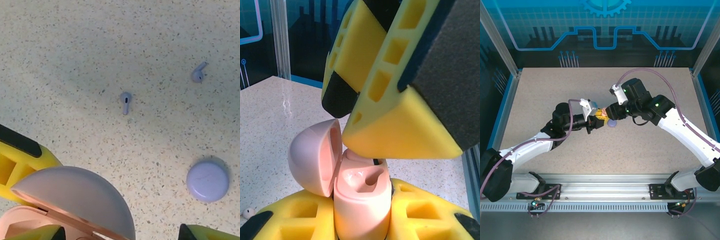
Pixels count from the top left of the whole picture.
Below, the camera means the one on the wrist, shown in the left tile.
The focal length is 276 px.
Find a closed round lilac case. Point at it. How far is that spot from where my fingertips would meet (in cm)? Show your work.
Where the fingertips would meet: pixel (122, 238), depth ≈ 9.3 cm
Closed round lilac case: pixel (208, 179), depth ≈ 32.4 cm
Ahead = object depth - fingertip depth = 32.4 - 9.3 = 23.1 cm
Right of the fingertips ≈ 10.5 cm
Down from the fingertips ≈ 1.7 cm
Distance = √(ahead² + right² + down²) = √(23.1² + 10.5² + 1.7²) = 25.4 cm
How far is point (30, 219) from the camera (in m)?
0.100
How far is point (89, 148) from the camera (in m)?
0.389
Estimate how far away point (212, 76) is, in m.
0.382
